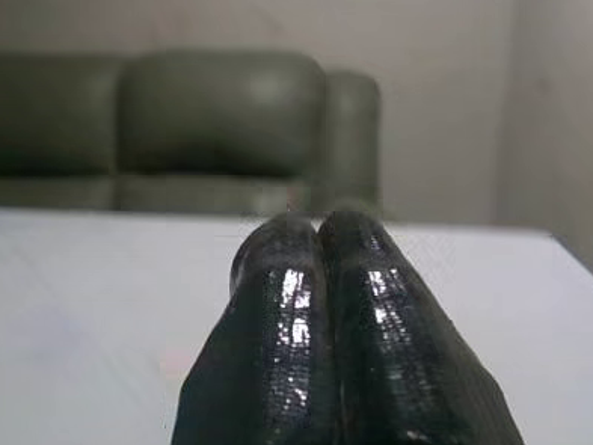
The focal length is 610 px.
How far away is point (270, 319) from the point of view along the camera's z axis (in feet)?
0.23

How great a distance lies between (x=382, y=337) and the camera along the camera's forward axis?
0.07 meters

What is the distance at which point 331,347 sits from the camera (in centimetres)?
7.0

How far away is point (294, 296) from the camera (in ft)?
0.24

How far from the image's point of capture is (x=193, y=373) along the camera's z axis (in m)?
0.07

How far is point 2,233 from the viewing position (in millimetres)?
811

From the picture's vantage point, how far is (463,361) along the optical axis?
6.6 cm

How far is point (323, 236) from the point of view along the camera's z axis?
0.314 ft
